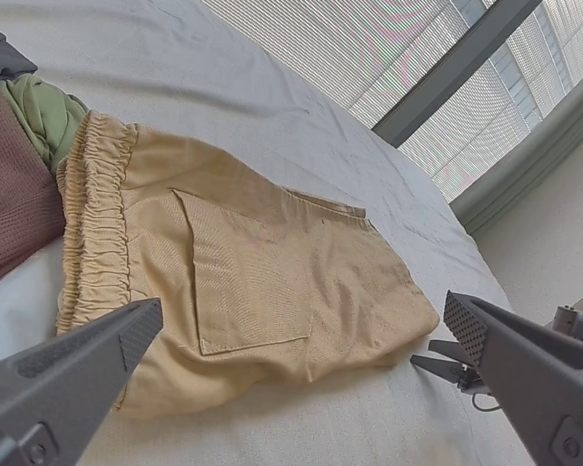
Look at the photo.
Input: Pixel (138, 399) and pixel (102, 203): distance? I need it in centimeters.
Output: Around 10 centimeters.
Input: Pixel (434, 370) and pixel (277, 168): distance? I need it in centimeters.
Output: Around 36 centimeters.
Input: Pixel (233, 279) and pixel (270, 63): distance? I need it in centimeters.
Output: Around 84 centimeters.
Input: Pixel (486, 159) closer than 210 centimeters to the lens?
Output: yes
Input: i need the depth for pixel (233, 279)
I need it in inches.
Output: About 8 inches.
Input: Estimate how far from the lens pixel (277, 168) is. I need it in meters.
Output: That's 0.47 meters.
